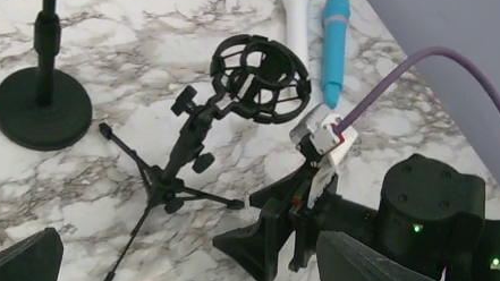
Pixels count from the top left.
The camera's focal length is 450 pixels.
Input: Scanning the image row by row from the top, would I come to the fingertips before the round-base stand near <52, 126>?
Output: No.
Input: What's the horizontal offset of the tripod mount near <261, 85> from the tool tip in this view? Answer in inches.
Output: About 2.0 inches to the right.
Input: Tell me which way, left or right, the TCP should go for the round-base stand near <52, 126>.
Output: Left!
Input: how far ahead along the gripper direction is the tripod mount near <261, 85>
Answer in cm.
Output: About 23.2 centimetres, forward only.
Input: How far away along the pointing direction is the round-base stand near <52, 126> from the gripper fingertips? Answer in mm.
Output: Still 294 millimetres.
